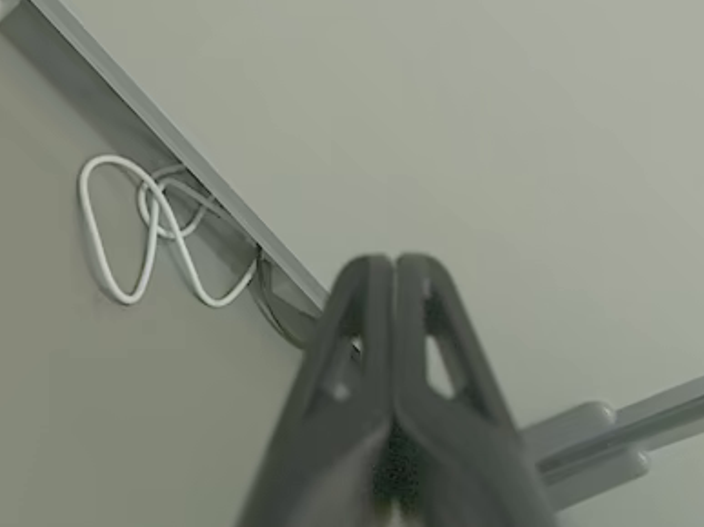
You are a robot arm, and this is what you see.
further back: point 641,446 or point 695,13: Point 641,446.
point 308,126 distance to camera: 80.0 cm.
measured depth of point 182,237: 89.4 cm.
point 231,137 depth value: 82.2 cm.
